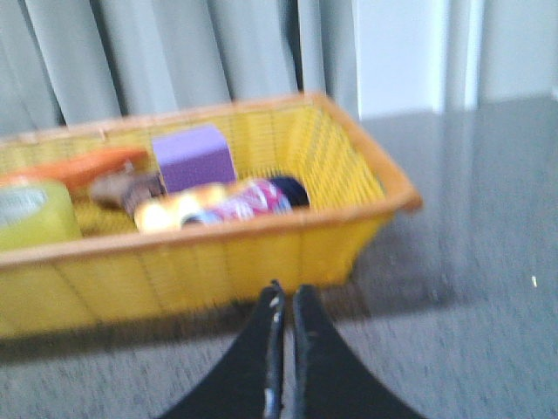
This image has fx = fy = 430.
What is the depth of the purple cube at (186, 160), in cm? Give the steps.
Real size ≈ 5.8 cm
Opposite edges: (160, 167), (229, 150)
Size in the image = √((229 - 160)² + (167 - 150)²) = 71 px
Distance = focal length · real size / size in the image = 430 · 5.8 / 71 = 35.1 cm
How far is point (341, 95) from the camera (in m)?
0.65
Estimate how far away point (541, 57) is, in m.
0.62
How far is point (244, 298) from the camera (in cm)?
25.8
